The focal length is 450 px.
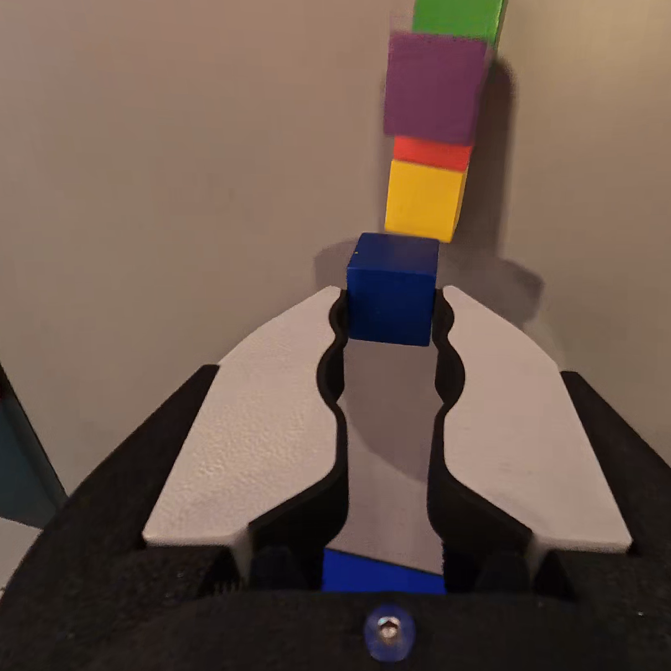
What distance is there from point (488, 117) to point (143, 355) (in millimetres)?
235

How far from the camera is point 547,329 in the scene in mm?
186

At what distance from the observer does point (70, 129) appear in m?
0.220

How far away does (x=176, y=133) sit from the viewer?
0.661 feet

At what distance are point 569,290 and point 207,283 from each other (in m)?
0.175

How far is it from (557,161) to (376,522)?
24.5cm

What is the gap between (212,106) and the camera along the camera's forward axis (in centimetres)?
18.9

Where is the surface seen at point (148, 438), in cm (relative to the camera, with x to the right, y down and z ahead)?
(-3.1, 1.7, 8.3)

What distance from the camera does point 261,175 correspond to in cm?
19.7

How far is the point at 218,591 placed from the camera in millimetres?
65

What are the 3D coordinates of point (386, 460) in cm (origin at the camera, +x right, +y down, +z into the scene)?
(3.2, 7.3, 26.5)

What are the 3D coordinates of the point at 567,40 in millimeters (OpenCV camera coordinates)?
(76, -96, 132)

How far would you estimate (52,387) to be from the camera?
340mm

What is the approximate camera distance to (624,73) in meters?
0.130

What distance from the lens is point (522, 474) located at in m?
0.070
